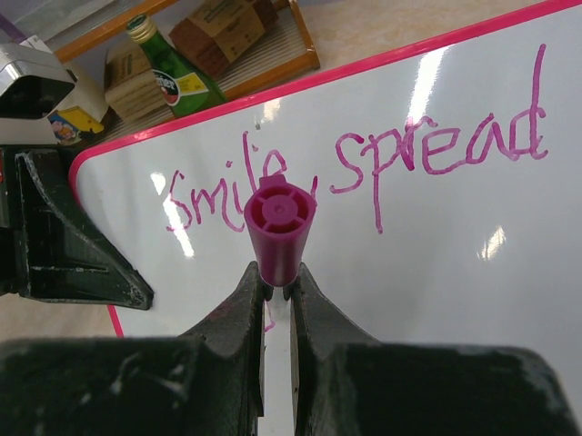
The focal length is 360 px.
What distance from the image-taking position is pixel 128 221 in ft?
0.771

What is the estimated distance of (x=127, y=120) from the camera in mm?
583

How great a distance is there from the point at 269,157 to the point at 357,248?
71 millimetres

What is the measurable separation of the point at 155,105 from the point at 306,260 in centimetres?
47.2

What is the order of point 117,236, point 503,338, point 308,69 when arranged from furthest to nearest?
point 308,69, point 117,236, point 503,338

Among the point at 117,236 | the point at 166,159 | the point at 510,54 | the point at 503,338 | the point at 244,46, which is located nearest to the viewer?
the point at 510,54

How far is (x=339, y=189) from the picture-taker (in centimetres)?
19.3

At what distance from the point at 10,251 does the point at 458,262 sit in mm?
275

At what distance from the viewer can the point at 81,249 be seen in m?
0.237

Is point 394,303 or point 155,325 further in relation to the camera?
point 155,325

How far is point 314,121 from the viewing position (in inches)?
7.48

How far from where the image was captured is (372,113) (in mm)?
182

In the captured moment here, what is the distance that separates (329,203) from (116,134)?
529 mm

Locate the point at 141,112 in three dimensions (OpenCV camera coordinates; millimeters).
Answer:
(-242, -176, 573)

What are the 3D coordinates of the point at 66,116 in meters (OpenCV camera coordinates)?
(-0.353, -0.165, 0.556)

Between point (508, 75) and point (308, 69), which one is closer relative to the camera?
point (508, 75)

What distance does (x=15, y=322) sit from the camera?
48.7 centimetres

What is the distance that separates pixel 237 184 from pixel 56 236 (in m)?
0.136

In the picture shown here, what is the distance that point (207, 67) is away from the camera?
1.776 ft

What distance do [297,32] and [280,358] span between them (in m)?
0.490

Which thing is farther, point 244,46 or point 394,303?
point 244,46

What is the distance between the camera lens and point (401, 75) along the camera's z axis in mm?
174

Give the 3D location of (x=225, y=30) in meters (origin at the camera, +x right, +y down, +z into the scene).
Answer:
(-0.097, -0.280, 0.518)
